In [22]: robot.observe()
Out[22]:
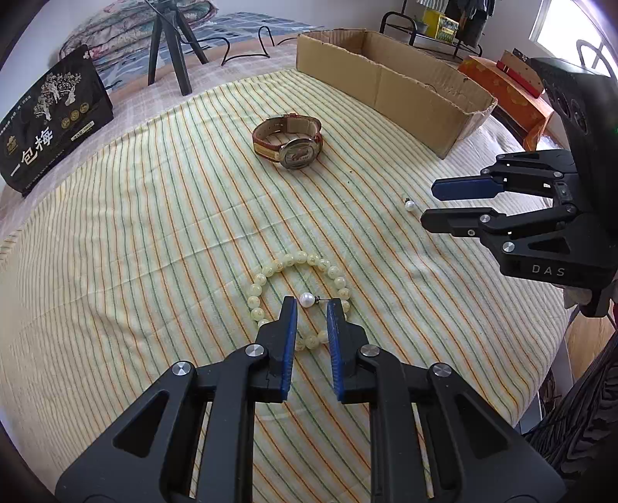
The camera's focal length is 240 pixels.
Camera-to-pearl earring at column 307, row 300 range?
136 millimetres
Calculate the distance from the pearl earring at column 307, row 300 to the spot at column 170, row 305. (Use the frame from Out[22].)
87 millimetres
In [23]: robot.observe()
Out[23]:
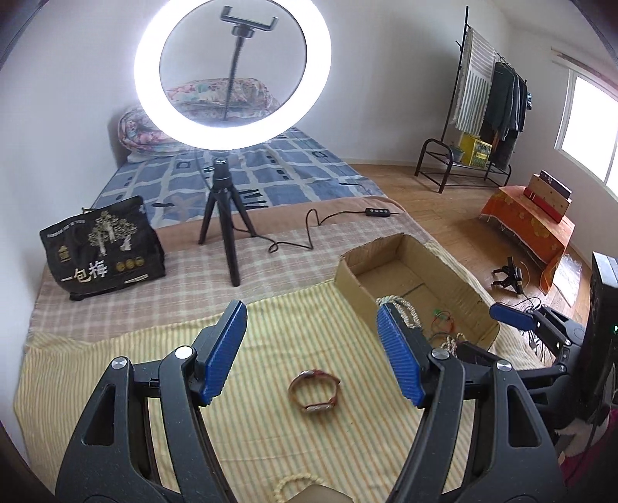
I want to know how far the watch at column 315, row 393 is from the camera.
254 millimetres
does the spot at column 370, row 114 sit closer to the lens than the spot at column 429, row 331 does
No
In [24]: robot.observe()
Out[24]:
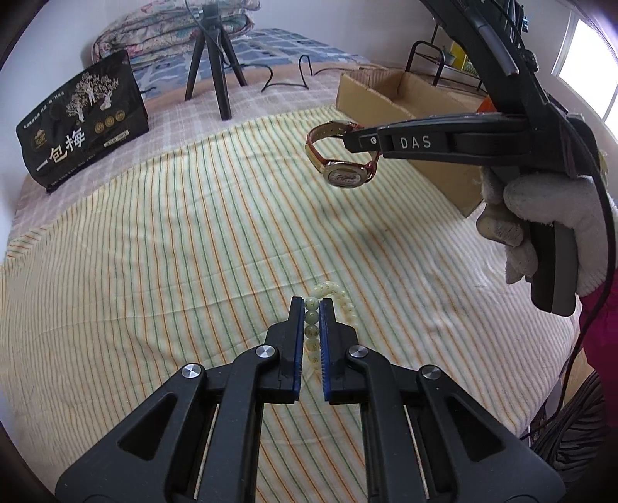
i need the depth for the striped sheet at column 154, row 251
177 millimetres
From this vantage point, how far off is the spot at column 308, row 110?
308 millimetres
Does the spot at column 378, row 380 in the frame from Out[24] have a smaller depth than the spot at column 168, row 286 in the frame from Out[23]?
Yes
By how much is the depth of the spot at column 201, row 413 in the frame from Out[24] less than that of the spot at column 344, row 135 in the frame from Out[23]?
1622 millimetres
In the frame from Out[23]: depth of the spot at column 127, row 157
824 millimetres
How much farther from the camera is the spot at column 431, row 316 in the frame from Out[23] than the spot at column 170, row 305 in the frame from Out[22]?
224 millimetres
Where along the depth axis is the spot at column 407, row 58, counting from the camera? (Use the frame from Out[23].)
1344 millimetres
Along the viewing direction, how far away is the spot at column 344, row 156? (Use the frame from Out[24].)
259 millimetres
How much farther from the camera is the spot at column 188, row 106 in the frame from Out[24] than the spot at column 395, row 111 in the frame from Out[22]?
101 millimetres
